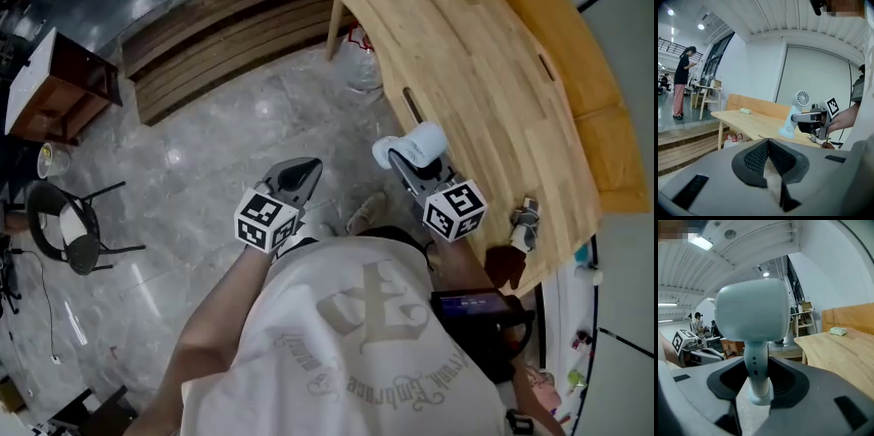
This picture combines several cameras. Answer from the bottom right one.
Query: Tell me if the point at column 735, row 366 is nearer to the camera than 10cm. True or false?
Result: True
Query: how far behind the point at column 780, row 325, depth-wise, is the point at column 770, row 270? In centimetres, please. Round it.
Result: 466
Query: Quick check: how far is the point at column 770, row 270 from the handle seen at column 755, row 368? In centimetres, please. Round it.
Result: 669
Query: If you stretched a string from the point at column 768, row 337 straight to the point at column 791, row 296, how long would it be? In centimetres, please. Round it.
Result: 593
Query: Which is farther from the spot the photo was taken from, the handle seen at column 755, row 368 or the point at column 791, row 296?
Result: point at column 791, row 296
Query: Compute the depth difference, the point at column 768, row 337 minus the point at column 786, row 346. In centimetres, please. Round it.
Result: -163
